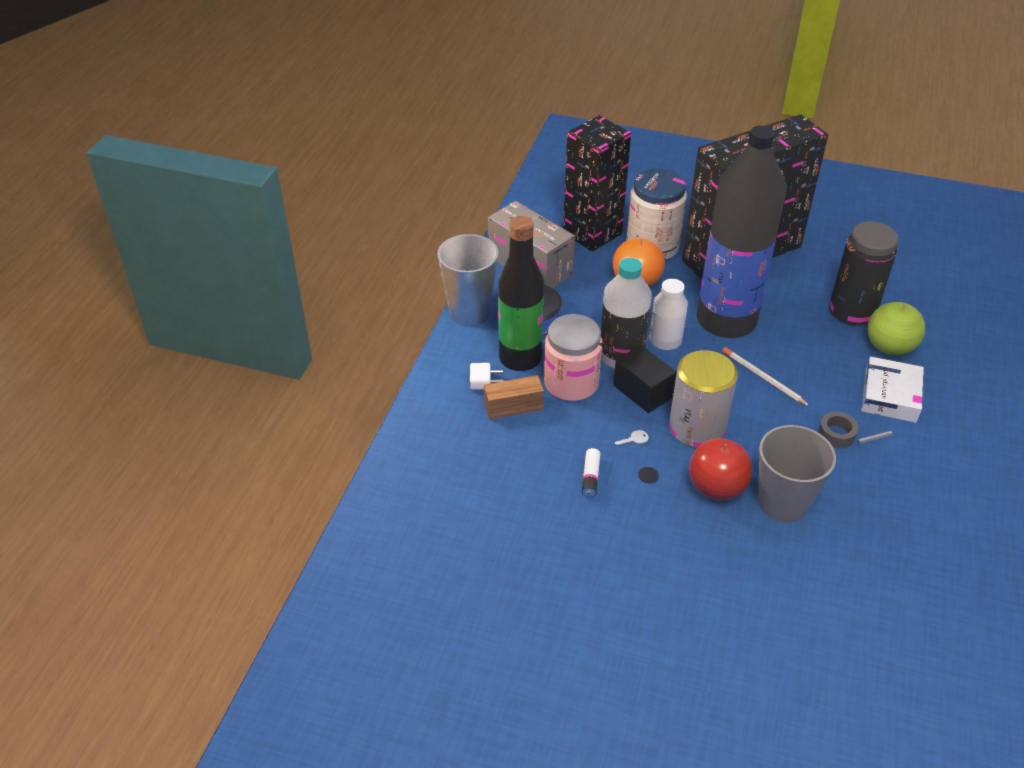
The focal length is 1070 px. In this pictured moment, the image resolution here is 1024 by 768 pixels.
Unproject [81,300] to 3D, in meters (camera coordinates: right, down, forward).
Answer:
(-1.176, -0.228, 2.927)

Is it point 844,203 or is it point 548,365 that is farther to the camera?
point 844,203

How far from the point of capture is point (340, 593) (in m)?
1.228

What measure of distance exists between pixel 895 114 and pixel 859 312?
92.94 inches

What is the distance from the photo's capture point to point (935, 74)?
3.783 metres

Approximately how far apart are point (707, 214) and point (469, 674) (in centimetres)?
75.5

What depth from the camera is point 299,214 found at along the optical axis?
3203 mm

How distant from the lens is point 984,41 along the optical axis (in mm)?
3951

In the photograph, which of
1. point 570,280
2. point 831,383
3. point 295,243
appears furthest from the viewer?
point 295,243

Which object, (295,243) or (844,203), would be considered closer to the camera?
(844,203)

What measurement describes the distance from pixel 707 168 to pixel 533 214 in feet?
0.879

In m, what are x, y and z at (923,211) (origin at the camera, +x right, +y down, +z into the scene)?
(0.669, -0.281, 1.743)

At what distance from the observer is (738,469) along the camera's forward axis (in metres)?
1.279

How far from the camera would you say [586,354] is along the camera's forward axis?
54.58 inches

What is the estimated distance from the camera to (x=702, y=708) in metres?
1.128

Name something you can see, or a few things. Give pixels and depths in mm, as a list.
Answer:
- bottle [742,239]: 1406 mm

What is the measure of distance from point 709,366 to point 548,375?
21.9cm

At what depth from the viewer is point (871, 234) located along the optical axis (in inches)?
57.75
